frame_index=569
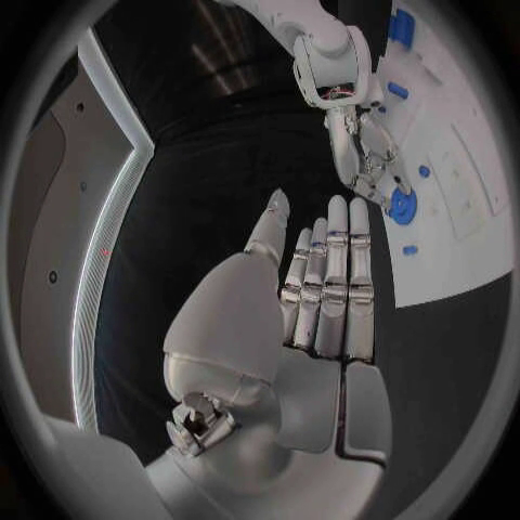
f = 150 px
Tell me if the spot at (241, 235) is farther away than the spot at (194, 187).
no
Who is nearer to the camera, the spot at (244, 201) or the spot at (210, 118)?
The nearer one is the spot at (244, 201).
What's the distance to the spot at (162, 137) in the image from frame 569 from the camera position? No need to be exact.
Around 109 cm.
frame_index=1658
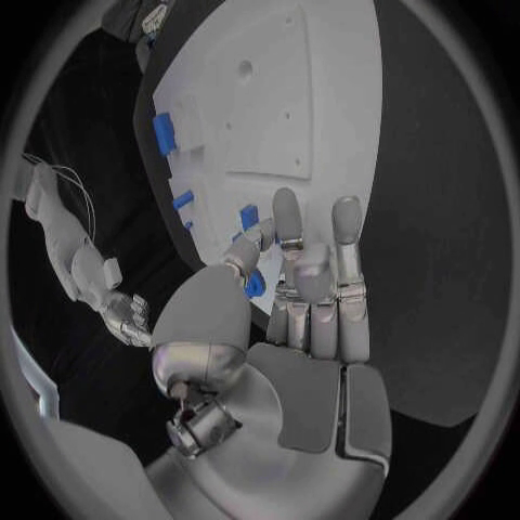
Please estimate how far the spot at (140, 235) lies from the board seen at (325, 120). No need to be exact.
About 128 cm apart.
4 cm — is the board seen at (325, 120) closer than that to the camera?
no
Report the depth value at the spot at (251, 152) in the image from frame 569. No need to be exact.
83 cm from the camera.
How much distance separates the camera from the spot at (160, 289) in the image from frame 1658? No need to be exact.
Estimated at 88 cm.
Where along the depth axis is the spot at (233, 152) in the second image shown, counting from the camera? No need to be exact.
Looks like 14 cm.
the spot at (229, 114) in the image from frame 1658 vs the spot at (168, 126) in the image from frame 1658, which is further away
The spot at (168, 126) in the image from frame 1658 lies farther out.
